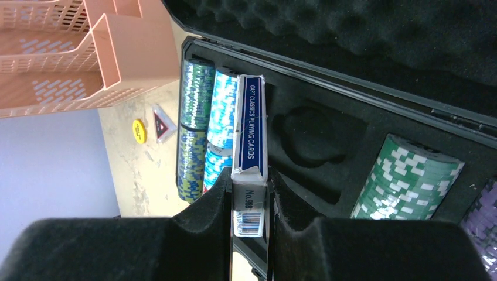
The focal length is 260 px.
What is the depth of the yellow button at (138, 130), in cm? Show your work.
Actual size ≈ 5.0 cm
Opposite edges: (137, 119), (141, 143)
Size in the image = √((141 − 137)² + (143 − 119)²) = 24 px
Distance from the camera = focal length × actual size ÷ size in the image = 260 × 5.0 ÷ 24 = 54.2 cm
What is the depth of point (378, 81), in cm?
14.4
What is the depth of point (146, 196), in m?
0.59
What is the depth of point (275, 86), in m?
0.21
